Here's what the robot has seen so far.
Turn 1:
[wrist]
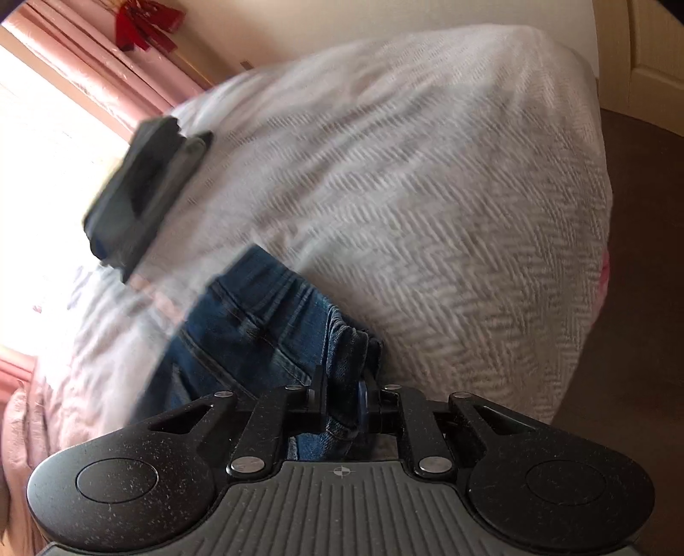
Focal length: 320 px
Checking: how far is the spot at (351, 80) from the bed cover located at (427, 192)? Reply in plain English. They're about 253mm apart.
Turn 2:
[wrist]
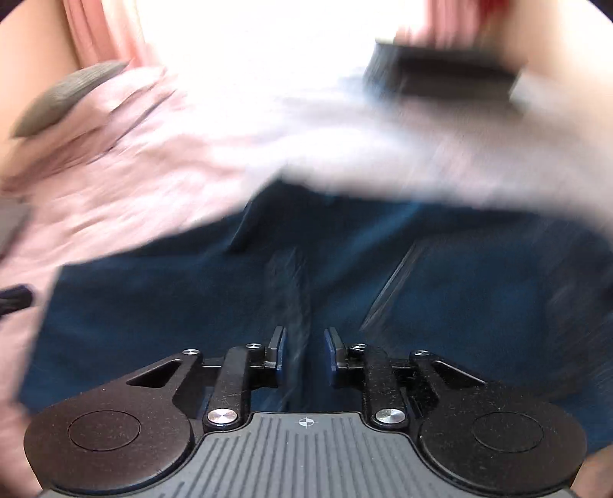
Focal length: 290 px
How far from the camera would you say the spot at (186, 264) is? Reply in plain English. It's about 209mm away.
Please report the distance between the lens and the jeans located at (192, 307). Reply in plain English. Looks like 190mm.
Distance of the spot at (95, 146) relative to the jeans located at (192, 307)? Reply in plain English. That's roughly 738mm.
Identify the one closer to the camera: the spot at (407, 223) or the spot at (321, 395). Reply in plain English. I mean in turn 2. The spot at (321, 395) is closer to the camera.
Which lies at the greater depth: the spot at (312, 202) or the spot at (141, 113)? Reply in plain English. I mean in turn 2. The spot at (141, 113) is more distant.
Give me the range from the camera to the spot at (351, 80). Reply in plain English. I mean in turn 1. The camera is 340mm from the spot at (351, 80).
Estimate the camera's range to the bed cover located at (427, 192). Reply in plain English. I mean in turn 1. About 201mm from the camera.
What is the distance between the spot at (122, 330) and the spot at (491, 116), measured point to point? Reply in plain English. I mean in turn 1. Approximately 587mm.
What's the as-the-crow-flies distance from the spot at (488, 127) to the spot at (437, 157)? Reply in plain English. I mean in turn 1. Approximately 51mm.
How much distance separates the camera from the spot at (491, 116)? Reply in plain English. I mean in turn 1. Close to 203mm.
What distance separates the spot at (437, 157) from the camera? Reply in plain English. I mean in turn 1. Estimated at 210mm.
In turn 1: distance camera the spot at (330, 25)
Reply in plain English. Its depth is about 1070mm.
